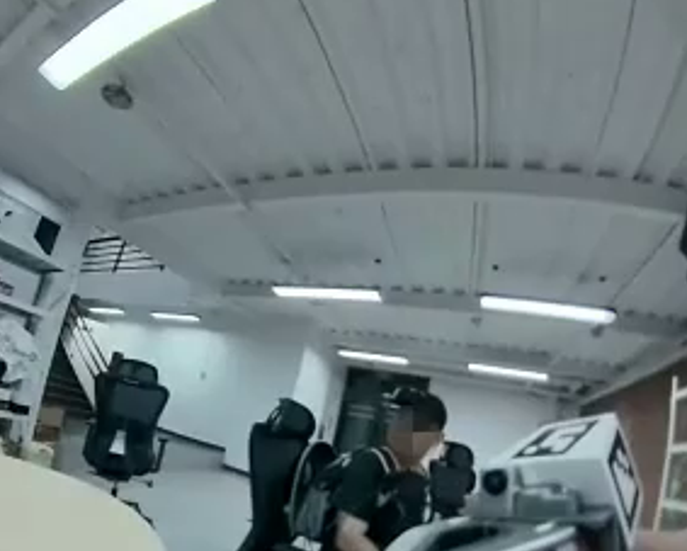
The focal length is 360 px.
Q: What's the camera's distance to the spot at pixel (285, 280)? Reply in plain English.
A: That's 15.6ft.
Q: How far away from the viewer does the spot at pixel (523, 265) sit? Reply in plain English.
A: Around 11.2ft.
Q: How far is the spot at pixel (515, 139) from where the picture was taken? Reply in plain English.
A: 7.2ft or so.
